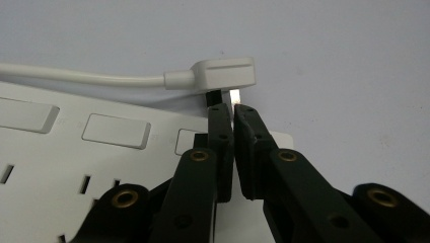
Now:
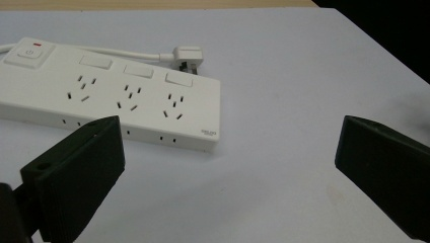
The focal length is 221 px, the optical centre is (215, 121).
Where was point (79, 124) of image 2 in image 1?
out of view
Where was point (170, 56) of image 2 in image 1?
[188, 77]
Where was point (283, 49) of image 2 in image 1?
[387, 30]
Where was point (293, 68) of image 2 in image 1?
[409, 71]
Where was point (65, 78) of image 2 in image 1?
out of view
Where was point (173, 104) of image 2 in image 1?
hidden
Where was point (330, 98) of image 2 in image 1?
out of view
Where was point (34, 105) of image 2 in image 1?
out of view
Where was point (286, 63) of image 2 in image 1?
[396, 61]
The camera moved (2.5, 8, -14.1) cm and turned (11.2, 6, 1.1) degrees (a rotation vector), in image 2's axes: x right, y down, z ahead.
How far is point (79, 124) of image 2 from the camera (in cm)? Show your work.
Same point in image 1: out of view, so can't triangulate
Depth by eye ≈ 20.3 cm
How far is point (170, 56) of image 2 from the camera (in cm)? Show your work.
Same point in image 1: (188, 77)
Lens distortion: small
Corrected for the turn = (188, 77) rotated by (-11.2, -6, -1.1) degrees = (164, 121)
Disparity in y = 121 - 56 = 65 px
Pixels from centre = 121 - 121 = 0 px
Depth = (focal length × move down - pixels from centre × move ahead) / disparity = (221 × 8 - 0 × (-14.1)) / 65 = (1768 - 0) / 65 = 1768 / 65 = 27.2 cm
